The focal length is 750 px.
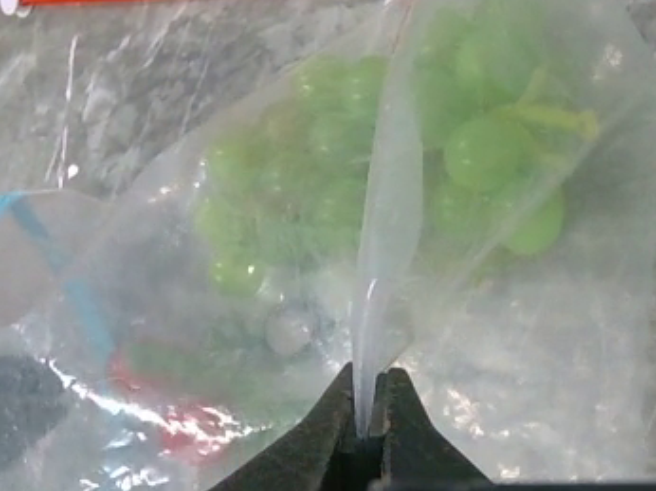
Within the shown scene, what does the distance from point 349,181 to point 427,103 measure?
0.043 meters

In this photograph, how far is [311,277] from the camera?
258mm

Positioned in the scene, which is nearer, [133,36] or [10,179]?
[133,36]

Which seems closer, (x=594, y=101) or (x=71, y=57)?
(x=594, y=101)

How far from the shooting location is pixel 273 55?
27.8 cm

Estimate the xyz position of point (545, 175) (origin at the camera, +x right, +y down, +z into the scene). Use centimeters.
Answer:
(5.9, -1.9, 19.9)

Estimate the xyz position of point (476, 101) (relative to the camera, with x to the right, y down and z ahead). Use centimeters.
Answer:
(4.2, -4.0, 20.9)

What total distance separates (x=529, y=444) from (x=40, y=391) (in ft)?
0.572

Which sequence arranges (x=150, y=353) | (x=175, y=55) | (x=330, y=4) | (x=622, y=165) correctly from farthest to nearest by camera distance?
(x=175, y=55)
(x=150, y=353)
(x=330, y=4)
(x=622, y=165)

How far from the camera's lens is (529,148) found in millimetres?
201

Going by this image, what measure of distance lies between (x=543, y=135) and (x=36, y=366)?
0.636ft

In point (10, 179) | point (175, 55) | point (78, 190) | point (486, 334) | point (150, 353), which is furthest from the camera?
point (10, 179)

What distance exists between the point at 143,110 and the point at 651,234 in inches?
8.76

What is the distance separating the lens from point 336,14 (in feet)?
0.852

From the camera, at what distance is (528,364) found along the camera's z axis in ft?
0.670

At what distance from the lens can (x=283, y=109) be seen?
27.1 cm

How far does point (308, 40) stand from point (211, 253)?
86 mm

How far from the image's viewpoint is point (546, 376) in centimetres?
20.0

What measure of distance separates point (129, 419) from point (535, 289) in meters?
0.154

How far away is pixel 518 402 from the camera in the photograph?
0.205 meters

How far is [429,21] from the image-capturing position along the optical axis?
0.221m

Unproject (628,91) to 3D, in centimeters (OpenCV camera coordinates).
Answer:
(7.8, -4.0, 19.0)

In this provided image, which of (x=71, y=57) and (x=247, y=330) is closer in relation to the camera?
(x=247, y=330)
